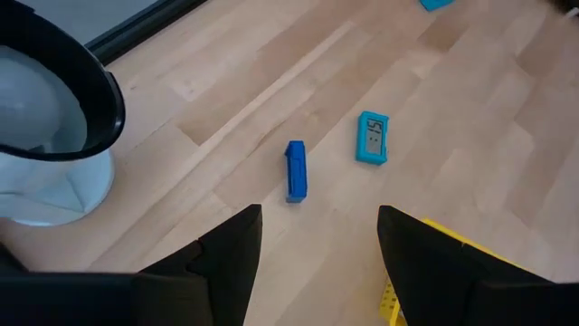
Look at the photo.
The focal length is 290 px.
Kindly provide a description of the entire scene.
A light wood-patterned surface fills most of the view, with a dark blue block near the centre and a teal object with a grey face to its right. A round, pale item with a black rim stands at the left, and part of another teal item is visible at the top edge. Two black gripper fingers extend from the bottom, and the right one partly covers a yellow object in the lower right corner.
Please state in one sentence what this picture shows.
The picture shows a light wooden surface seen from above, with a dark blue block and a small teal object lying in front of the two black fingers of a gripper.
Between the dark blue bar near (296, 170) and the spot at pixel (455, 112), which is further from where the shot was taken?
the spot at pixel (455, 112)
